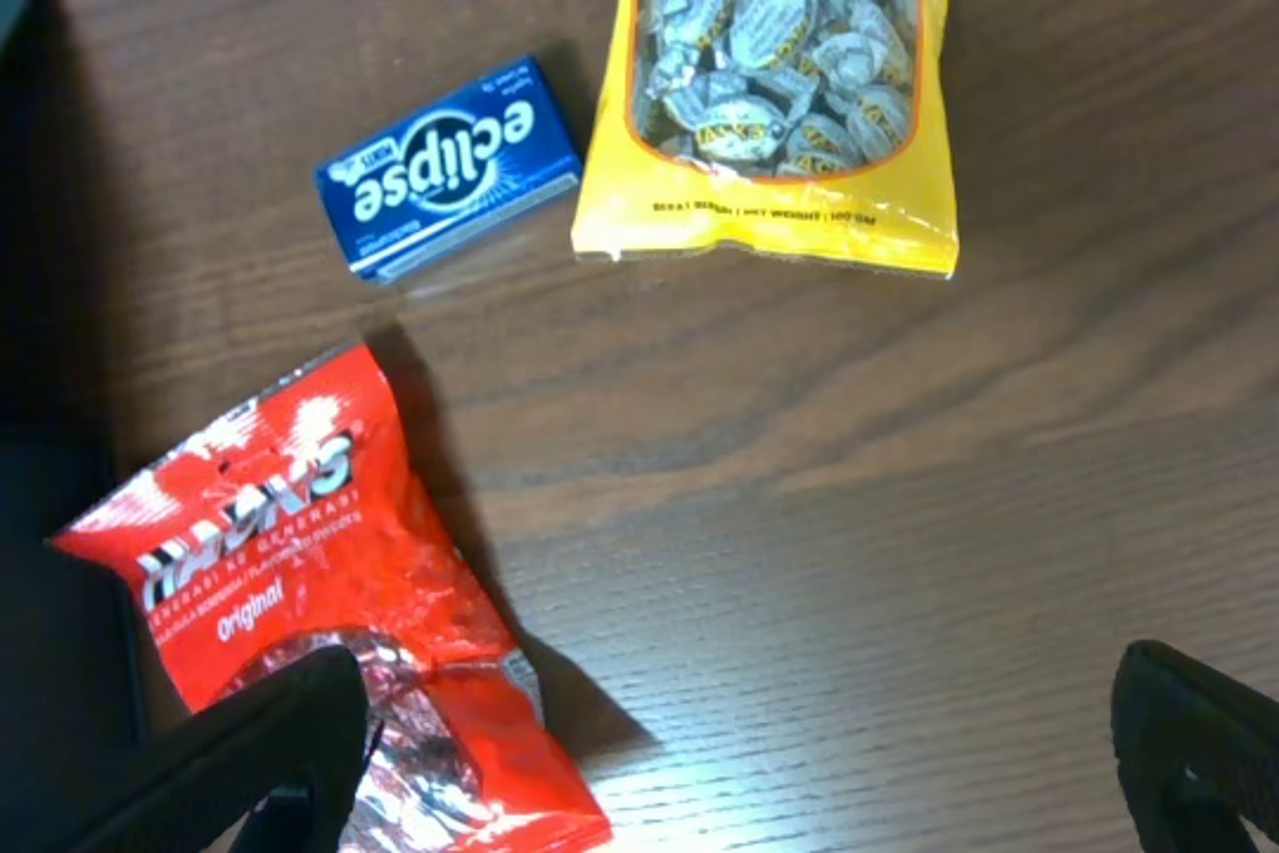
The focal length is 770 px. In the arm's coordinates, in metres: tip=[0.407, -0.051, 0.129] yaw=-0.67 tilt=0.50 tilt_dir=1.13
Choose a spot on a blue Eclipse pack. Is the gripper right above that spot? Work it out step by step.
Blue Eclipse pack: at (444, 167)
Going straight down, the gripper lands at: (785, 563)
Gap right in the image ≈ -0.100 m
Gap up in the image ≈ 0.116 m
Image right, in the arm's axes = (cos(yaw), sin(yaw)) = (cos(-0.67), sin(-0.67)) = (0.784, -0.621)
Image up, in the arm's axes = (-sin(yaw), cos(yaw)) = (0.621, 0.784)
Move = gap right × image right + gap up × image up = -0.100 × (0.784, -0.621) + 0.116 × (0.621, 0.784) = (-0.006, 0.153) m
Target = tip + move = (0.407, -0.051) + (-0.006, 0.153) = (0.401, 0.102) m
Distance to move = √((-0.006)² + 0.153²) = 0.153 m
Lined up (within 0.02 m)? 0.153 ≥ 0.02, so no
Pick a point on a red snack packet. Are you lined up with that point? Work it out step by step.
Red snack packet: at (311, 619)
Going straight down, the gripper lands at: (785, 563)
Gap right in the image ≈ -0.133 m
Gap up in the image ≈ -0.016 m
Image right, in the arm's axes = (cos(yaw), sin(yaw)) = (cos(-0.67), sin(-0.67)) = (0.784, -0.621)
Image up, in the arm's axes = (-sin(yaw), cos(yaw)) = (0.621, 0.784)
Move = gap right × image right + gap up × image up = -0.133 × (0.784, -0.621) + (-0.016) × (0.621, 0.784) = (-0.114, 0.070) m
Target = tip + move = (0.407, -0.051) + (-0.114, 0.070) = (0.293, 0.019) m
Distance to move = √((-0.114)² + 0.070²) = 0.134 m
Lined up (within 0.02 m)? 0.134 ≥ 0.02, so no
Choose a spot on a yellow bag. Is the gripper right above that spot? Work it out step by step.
Yellow bag: at (770, 119)
Going straight down, the gripper lands at: (785, 563)
Gap right in the image ≈ -0.003 m
Gap up in the image ≈ 0.125 m
Image right, in the arm's axes = (cos(yaw), sin(yaw)) = (cos(-0.67), sin(-0.67)) = (0.784, -0.621)
Image up, in the arm's axes = (-sin(yaw), cos(yaw)) = (0.621, 0.784)
Move = gap right × image right + gap up × image up = -0.003 × (0.784, -0.621) + 0.125 × (0.621, 0.784) = (0.075, 0.100) m
Target = tip + move = (0.407, -0.051) + (0.075, 0.100) = (0.482, 0.049) m
Distance to move = √(0.075² + 0.100²) = 0.125 m
Lined up (within 0.02 m)? 0.125 ≥ 0.02, so no
